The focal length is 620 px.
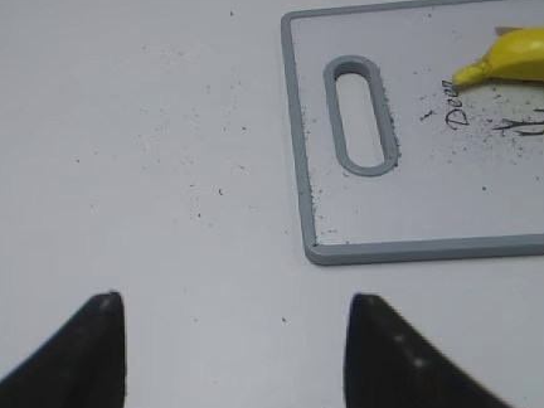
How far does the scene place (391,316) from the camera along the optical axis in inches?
4.31

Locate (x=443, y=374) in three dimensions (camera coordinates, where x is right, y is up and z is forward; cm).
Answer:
(2.4, -2.4, 9.1)

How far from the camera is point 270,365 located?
34.1 centimetres

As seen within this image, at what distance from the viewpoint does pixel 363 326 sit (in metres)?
0.11

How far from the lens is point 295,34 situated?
0.48 m

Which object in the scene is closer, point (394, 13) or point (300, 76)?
point (300, 76)

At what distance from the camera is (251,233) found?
0.39 m

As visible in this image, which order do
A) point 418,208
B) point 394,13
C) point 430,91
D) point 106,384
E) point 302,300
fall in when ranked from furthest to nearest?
point 394,13
point 430,91
point 418,208
point 302,300
point 106,384

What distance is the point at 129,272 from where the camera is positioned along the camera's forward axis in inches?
14.76

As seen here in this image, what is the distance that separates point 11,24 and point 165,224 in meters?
0.26

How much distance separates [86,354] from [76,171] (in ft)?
1.14

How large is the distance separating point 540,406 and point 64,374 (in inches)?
11.83

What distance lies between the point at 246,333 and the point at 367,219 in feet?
0.33

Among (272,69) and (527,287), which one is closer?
(527,287)

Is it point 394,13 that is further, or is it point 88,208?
point 394,13

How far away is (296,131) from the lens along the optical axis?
42.9 centimetres

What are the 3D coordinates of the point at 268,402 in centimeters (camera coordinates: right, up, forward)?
(-0.2, -10.3, 33.0)

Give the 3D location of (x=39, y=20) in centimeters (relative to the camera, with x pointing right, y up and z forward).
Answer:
(-19.9, 15.7, 51.4)

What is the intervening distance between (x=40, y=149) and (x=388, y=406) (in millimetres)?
390

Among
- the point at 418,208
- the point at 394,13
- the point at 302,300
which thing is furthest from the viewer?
the point at 394,13

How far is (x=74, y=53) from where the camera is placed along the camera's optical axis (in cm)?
48.9

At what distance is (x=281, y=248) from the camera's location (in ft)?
1.25

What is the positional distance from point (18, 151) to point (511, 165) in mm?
334
